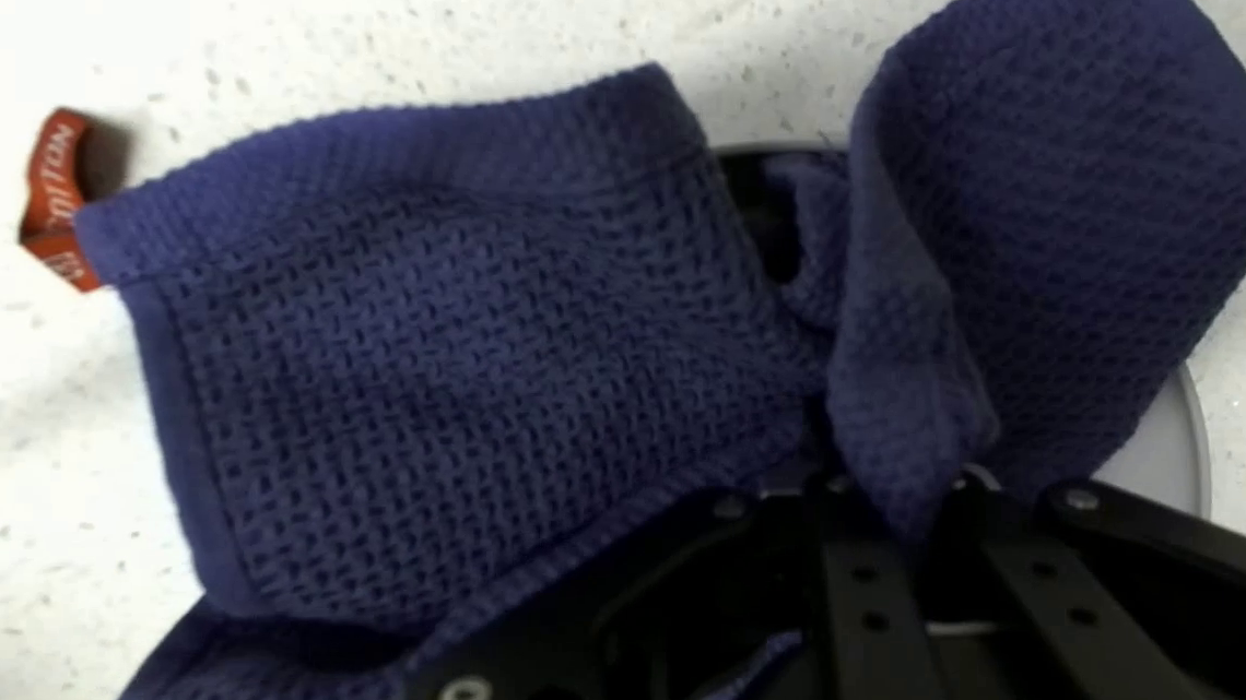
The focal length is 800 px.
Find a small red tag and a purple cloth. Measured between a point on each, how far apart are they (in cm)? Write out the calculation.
Small red tag: pixel (56, 176), depth: about 15.5 cm
Purple cloth: pixel (490, 383), depth: about 14.0 cm
Offset across the image: about 9.7 cm
Depth offset = 15.5 - 14.0 = 1.5 cm
Straight-line distance = sqrt(offset across the image^2 + depth offset^2) = sqrt(9.7^2 + 1.5^2) = 9.8 cm
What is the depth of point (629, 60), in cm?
17.3
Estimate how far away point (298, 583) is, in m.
0.129
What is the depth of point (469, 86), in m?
0.168
